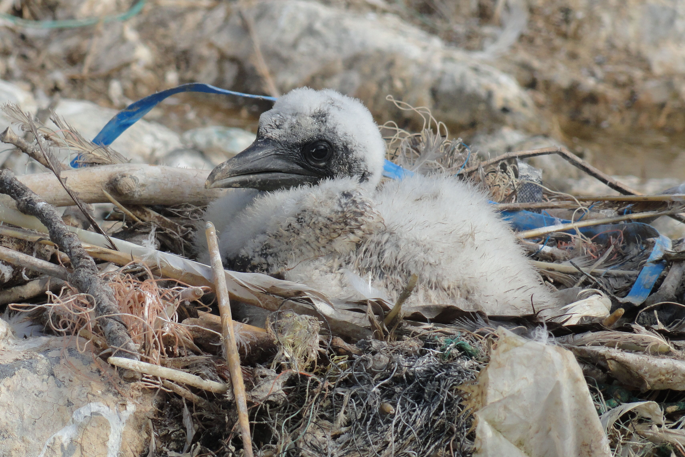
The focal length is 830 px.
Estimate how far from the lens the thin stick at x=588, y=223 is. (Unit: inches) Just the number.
24.8
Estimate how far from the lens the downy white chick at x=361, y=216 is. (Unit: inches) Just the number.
20.9
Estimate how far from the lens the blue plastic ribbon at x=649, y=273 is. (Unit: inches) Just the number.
22.7
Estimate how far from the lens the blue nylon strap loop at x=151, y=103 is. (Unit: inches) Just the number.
25.4
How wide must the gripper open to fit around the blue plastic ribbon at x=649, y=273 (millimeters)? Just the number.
13
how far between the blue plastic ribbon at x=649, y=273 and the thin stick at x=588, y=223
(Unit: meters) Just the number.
0.069
